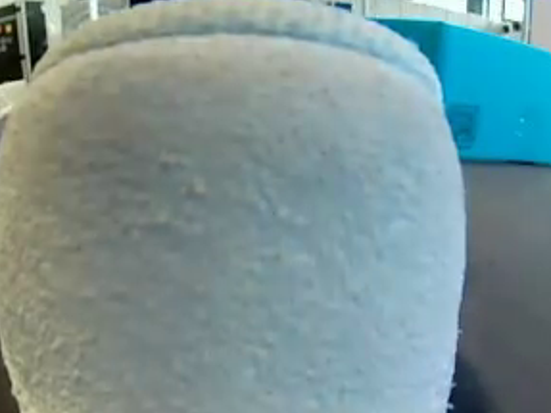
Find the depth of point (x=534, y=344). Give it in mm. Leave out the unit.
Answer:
159
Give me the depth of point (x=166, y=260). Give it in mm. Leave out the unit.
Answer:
45
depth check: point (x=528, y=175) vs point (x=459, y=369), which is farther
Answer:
point (x=528, y=175)
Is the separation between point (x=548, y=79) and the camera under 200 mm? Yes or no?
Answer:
No
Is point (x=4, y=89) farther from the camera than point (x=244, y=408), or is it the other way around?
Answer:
point (x=4, y=89)
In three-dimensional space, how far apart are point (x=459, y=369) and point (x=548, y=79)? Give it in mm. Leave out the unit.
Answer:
398
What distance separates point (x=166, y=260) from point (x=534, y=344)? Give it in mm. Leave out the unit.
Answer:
188
